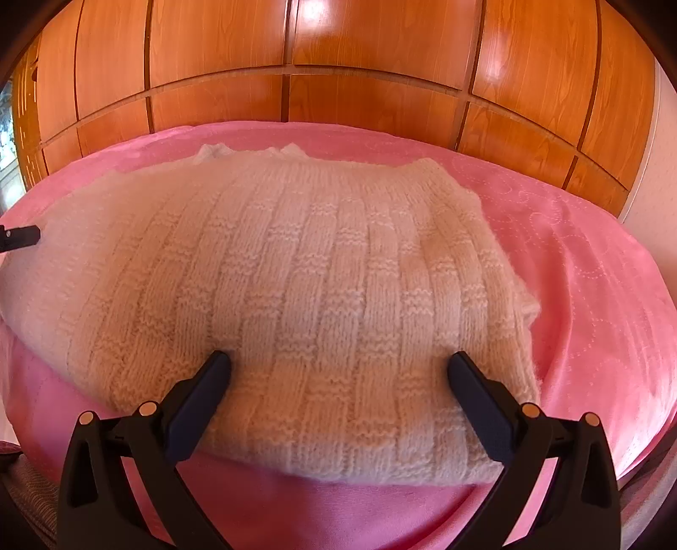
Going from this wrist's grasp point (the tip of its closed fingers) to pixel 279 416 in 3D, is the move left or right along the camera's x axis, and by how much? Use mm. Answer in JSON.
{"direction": "left", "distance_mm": 23}

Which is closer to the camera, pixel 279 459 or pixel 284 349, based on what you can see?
pixel 279 459

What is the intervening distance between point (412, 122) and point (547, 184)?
14.05 inches

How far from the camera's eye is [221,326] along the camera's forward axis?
10.7 cm

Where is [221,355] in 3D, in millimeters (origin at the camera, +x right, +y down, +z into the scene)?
(-47, 28, 96)

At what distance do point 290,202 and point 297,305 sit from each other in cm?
7.1

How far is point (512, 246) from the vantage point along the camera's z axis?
0.678 feet

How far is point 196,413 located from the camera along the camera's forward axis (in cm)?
7.3

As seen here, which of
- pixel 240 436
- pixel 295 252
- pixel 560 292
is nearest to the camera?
pixel 240 436

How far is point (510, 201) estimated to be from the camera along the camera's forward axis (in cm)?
29.4

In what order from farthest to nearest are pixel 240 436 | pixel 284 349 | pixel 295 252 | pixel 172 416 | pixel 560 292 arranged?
pixel 560 292
pixel 295 252
pixel 284 349
pixel 240 436
pixel 172 416

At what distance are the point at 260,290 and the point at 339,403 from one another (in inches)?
2.37

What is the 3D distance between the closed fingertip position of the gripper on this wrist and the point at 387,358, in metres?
0.032

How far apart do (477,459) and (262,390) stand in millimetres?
94

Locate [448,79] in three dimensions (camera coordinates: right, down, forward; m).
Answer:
(0.237, -0.443, 0.390)

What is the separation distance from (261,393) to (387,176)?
17.7 centimetres

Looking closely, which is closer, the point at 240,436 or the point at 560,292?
the point at 240,436

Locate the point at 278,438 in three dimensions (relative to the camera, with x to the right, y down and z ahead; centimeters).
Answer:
(-2.2, 5.7, 8.3)

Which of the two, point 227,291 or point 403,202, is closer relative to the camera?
point 227,291

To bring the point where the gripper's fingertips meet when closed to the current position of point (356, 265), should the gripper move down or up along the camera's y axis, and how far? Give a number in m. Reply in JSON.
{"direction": "up", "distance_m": 0.046}

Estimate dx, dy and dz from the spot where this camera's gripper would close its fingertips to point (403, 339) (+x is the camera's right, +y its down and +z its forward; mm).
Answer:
(27, -13, -21)

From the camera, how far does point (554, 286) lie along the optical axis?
16.9 centimetres

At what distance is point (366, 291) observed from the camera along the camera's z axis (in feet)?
0.388

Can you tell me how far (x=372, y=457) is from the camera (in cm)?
8.1

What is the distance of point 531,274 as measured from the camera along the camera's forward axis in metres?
0.179

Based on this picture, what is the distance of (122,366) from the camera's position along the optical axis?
0.286ft
